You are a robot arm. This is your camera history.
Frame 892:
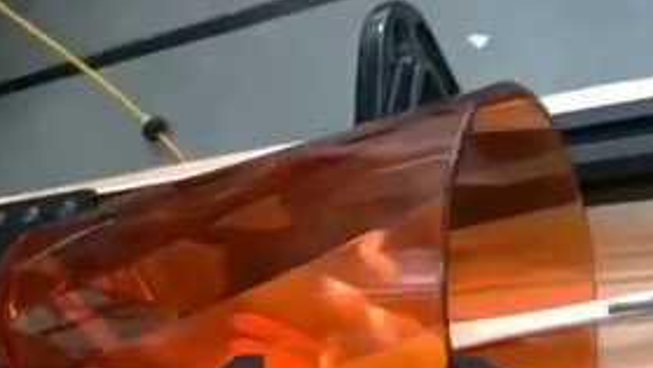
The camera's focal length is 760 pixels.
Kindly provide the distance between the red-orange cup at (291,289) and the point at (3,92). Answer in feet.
8.5 feet

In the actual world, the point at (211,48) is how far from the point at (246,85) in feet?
0.8 feet

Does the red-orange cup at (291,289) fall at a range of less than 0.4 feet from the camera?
nope

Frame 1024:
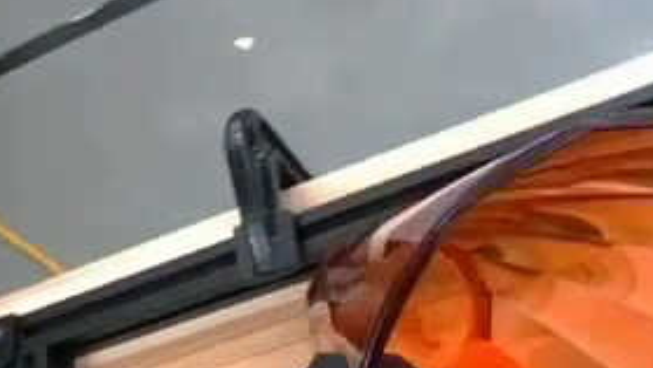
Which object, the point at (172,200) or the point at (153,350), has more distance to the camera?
the point at (172,200)

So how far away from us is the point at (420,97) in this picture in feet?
4.7 feet

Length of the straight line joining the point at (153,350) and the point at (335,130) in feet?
3.8 feet

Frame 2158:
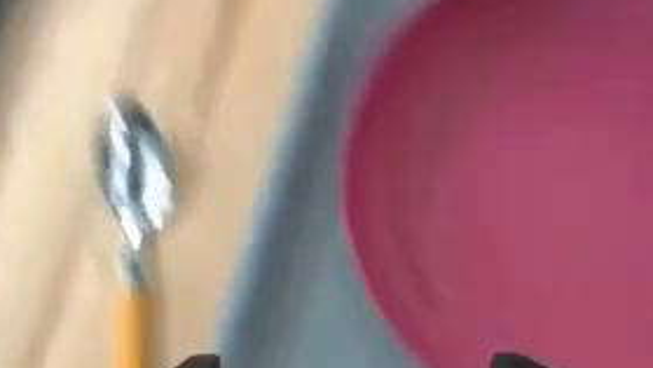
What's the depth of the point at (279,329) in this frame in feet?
1.2 feet

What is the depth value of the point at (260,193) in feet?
1.2 feet

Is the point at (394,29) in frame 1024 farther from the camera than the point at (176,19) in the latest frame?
yep

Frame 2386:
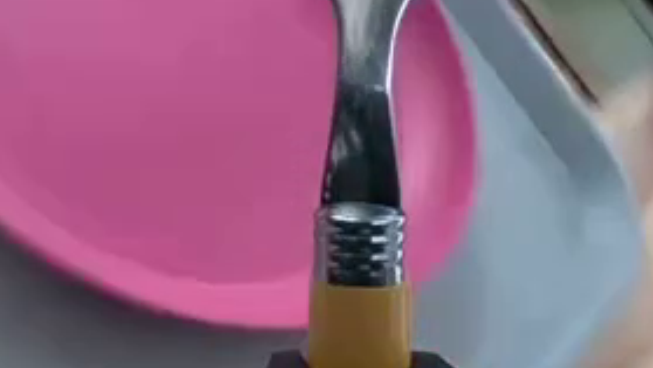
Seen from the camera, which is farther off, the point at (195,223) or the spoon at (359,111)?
the point at (195,223)

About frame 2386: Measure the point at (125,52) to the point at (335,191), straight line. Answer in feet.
0.7 feet

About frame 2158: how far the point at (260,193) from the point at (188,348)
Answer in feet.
0.3 feet

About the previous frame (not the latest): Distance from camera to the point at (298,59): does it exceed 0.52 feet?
yep

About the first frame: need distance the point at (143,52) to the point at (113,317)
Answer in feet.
6.9 feet

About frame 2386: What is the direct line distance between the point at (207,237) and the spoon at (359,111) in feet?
0.6 feet

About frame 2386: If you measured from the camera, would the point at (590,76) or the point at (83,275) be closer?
the point at (83,275)

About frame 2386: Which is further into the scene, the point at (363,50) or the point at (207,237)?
the point at (207,237)

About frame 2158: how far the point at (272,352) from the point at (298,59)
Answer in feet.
0.5 feet

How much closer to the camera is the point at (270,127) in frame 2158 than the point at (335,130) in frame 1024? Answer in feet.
3.5 feet

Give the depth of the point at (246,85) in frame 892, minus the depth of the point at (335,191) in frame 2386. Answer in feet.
5.8 feet

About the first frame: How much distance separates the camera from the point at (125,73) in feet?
7.2 feet

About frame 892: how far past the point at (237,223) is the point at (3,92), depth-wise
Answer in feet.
7.6 feet

